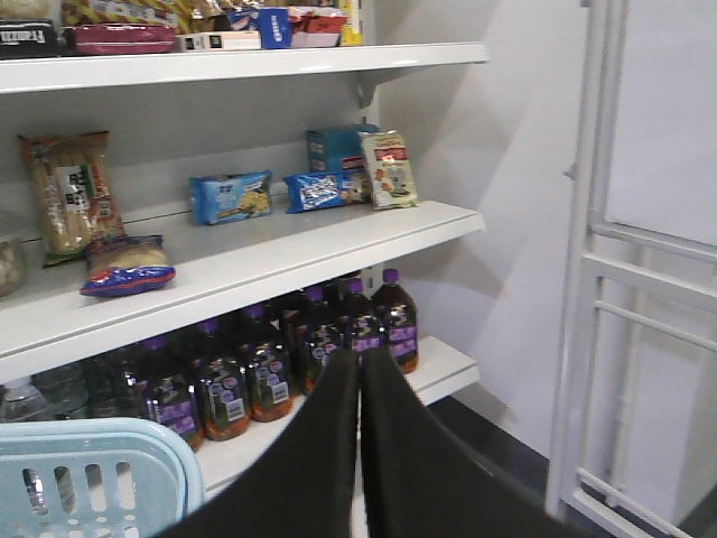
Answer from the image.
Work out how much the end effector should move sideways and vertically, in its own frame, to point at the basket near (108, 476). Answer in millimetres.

147 millimetres to the left, 170 millimetres down

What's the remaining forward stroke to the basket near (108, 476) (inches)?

6.3 inches

